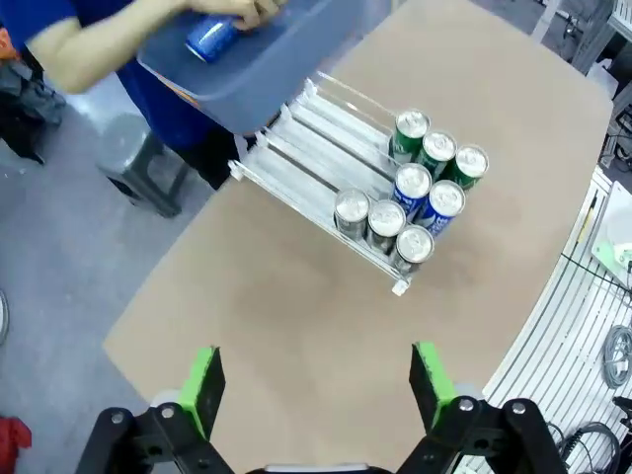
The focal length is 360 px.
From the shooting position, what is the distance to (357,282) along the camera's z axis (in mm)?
592

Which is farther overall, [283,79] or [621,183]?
[621,183]

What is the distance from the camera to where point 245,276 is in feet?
2.004

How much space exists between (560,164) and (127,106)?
83.64 inches

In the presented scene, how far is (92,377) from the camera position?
56.11 inches

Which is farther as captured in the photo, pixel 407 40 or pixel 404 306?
pixel 407 40

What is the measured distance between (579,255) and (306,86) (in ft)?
2.420

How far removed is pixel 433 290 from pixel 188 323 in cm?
43.2

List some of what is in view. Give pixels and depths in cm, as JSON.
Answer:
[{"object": "dispenser", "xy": [316, 148], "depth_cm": 65.1}, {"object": "blue can", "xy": [209, 38], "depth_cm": 41.4}]

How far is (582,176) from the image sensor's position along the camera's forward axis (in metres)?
0.599

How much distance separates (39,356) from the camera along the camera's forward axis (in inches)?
57.55

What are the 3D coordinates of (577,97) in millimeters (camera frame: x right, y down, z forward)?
(628, -344, 645)

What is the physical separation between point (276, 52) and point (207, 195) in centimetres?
138.7

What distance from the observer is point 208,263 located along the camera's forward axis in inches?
24.49

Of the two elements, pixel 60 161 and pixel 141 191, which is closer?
pixel 141 191

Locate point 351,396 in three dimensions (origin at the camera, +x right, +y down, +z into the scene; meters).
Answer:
(0.056, 0.258, 0.547)

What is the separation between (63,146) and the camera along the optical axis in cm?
178.8

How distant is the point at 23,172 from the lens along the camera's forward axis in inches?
69.06
